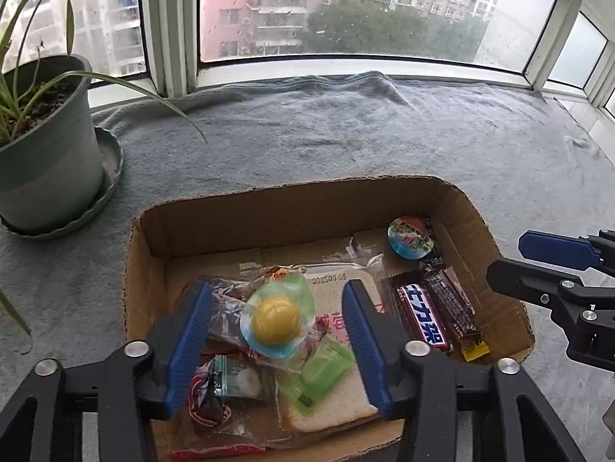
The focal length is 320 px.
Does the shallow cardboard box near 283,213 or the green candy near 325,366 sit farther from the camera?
The shallow cardboard box.
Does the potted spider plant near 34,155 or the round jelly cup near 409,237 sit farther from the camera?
The round jelly cup.
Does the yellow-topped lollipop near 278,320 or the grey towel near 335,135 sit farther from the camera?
The grey towel.
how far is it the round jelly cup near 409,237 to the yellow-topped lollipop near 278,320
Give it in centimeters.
Approximately 14.5 cm.
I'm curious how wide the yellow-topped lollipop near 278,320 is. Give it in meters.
Approximately 0.027 m.
